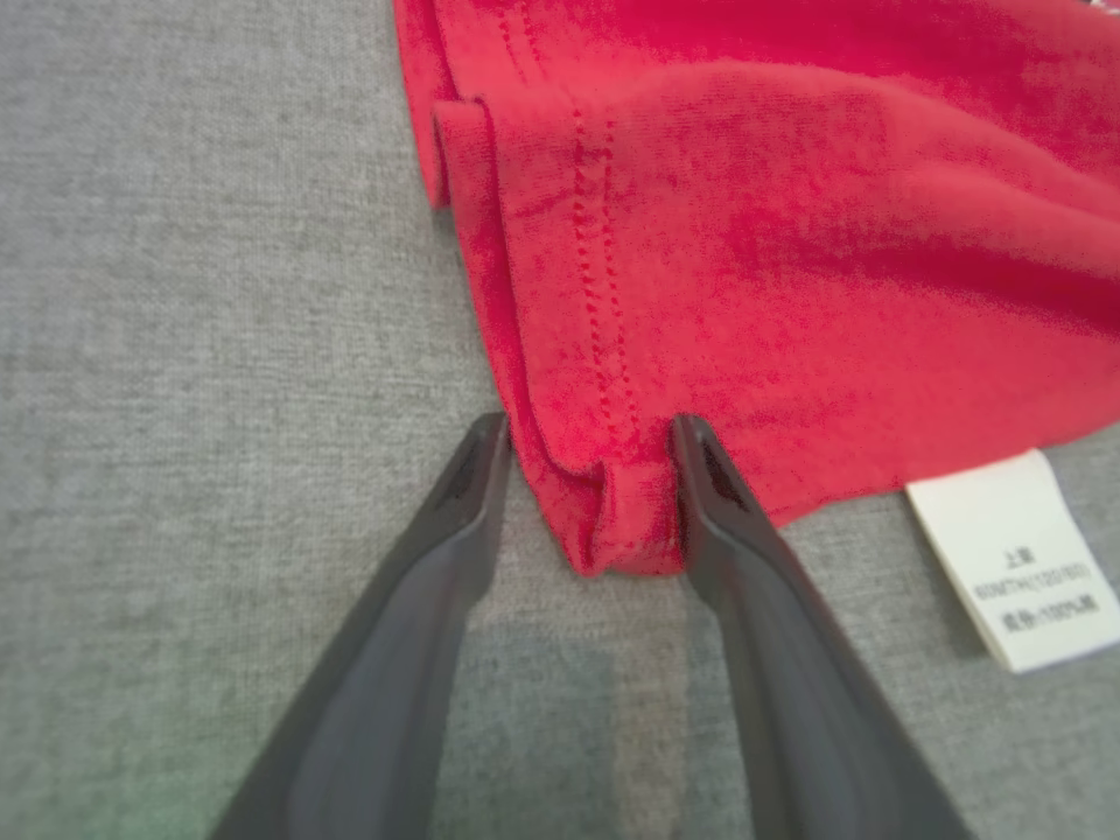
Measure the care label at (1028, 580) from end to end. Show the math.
True size ≈ 3.3 cm
Edge pixels: (972, 471), (1069, 659)
Size in the image = √((1069 - 972)² + (659 - 471)²) = 212 px
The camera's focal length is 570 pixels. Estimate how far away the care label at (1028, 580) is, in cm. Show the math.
Distance from the camera = focal length × true size / size in the image = 570 × 3.3 / 212 = 8.9 cm
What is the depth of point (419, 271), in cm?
9.4
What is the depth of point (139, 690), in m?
0.069
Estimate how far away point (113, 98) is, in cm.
9.5
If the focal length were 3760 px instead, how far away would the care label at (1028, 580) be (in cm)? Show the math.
Distance from the camera = focal length × true size / size in the image = 3760 × 3.3 / 212 = 58.5 cm
